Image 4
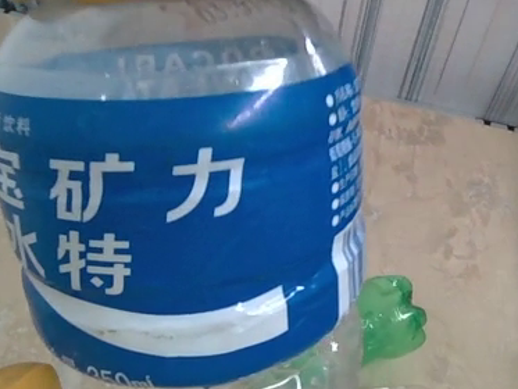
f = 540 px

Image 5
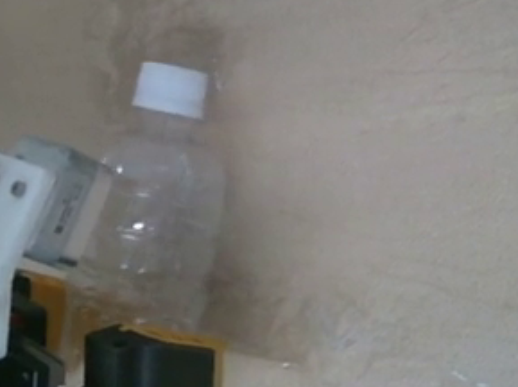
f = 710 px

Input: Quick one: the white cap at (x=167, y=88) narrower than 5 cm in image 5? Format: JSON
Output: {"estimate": true}
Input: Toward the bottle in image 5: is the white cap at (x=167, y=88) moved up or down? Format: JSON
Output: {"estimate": "down"}
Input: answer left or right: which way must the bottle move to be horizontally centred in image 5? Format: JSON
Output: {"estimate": "right"}
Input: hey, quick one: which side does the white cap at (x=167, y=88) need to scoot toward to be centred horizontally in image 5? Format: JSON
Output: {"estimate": "right"}
